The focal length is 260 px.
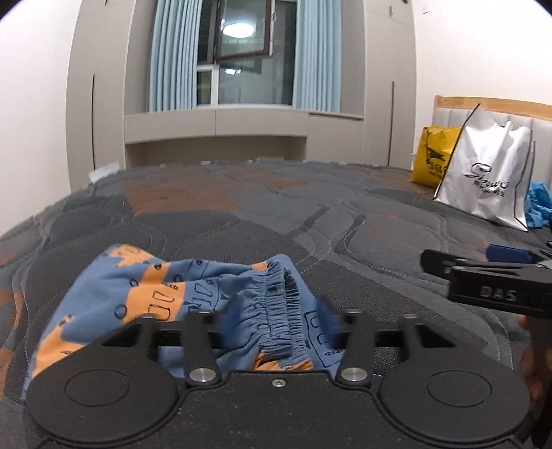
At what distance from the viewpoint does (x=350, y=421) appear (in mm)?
45

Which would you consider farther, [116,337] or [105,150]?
[105,150]

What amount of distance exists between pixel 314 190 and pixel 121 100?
5.420ft

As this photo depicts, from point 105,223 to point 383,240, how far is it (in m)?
0.537

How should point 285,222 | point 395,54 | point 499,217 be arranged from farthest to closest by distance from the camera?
point 395,54
point 499,217
point 285,222

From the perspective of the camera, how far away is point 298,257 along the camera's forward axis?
0.344 meters

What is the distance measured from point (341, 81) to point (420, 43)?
0.893m

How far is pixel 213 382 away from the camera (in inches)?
2.22

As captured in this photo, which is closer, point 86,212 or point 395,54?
point 86,212

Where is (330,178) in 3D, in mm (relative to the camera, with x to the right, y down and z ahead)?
(186, -219, 931)

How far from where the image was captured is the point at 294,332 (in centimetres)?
16.8

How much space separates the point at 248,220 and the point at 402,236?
0.934ft

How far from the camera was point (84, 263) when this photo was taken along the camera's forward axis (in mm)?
290

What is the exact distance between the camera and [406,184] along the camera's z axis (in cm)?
95.8

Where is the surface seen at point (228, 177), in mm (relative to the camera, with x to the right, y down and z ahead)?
(-183, -210, 877)

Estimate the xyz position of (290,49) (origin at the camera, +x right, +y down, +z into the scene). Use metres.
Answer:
(0.101, -2.029, 2.235)

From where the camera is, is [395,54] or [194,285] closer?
[194,285]

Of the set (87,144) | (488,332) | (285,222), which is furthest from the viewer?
(87,144)

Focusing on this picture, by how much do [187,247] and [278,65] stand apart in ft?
8.846

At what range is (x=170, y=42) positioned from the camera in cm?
162.8

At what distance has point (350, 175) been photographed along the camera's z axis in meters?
1.017

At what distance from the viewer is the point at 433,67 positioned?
1.505 metres

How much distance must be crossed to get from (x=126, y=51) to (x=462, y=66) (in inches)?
97.86
